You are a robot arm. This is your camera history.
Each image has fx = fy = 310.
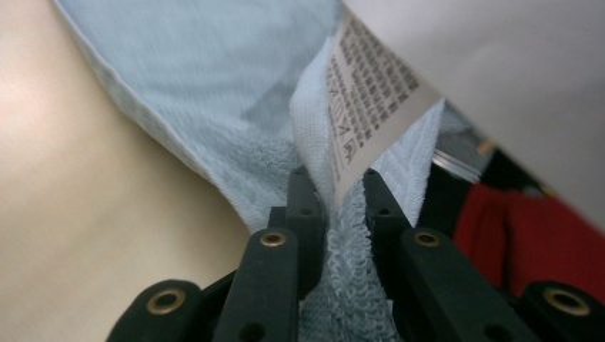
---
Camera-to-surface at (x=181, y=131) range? Approximately 19.1 cm.
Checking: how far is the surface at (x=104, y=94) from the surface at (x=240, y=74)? Approximately 9.7 cm.
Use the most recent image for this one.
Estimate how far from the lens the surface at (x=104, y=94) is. Approximately 21.5 cm.
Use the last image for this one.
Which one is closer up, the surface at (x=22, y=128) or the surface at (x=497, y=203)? The surface at (x=22, y=128).
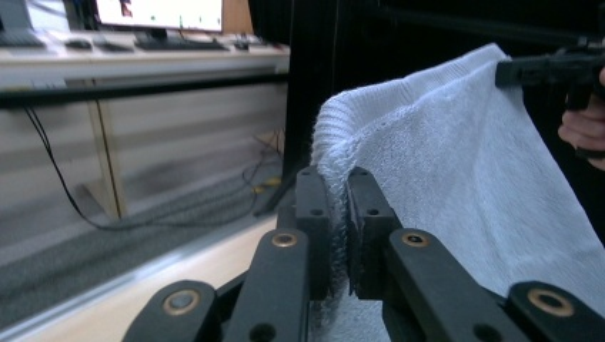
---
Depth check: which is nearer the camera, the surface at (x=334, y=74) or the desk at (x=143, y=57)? The desk at (x=143, y=57).
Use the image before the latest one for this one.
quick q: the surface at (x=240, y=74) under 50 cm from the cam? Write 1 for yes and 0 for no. 1
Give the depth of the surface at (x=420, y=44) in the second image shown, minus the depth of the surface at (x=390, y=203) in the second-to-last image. 112.6 cm.
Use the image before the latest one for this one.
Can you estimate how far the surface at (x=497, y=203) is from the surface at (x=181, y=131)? Approximately 29.4 cm.
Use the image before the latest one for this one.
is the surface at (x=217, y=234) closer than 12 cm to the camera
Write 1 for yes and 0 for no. 0
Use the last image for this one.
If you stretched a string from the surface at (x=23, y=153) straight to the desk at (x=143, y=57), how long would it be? Approximately 53.7 cm.
